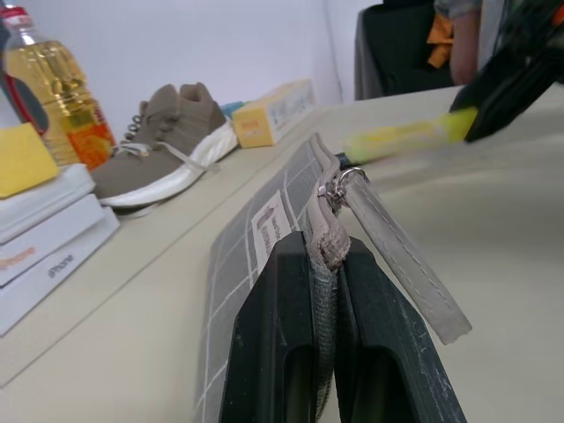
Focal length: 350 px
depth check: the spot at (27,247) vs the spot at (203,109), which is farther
spot at (203,109)
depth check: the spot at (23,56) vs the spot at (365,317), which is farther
spot at (23,56)
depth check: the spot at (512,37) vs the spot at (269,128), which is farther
spot at (269,128)
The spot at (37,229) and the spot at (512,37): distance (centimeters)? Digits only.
38.4
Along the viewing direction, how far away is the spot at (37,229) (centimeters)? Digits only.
29.3
